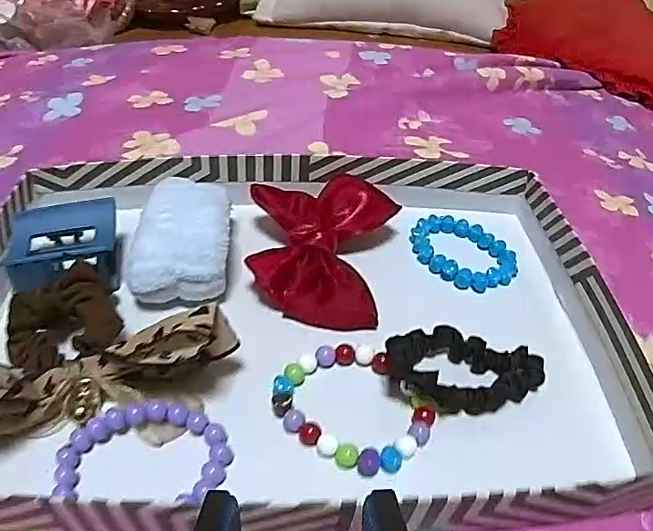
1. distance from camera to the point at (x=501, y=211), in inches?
around 14.5 in
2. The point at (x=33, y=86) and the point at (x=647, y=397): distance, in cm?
around 63.2 cm
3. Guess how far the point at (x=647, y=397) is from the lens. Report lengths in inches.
around 8.7 in
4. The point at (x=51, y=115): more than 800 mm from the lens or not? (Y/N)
N
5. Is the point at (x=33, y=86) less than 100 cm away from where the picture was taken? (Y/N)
Y
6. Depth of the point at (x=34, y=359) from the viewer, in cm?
around 22.2 cm
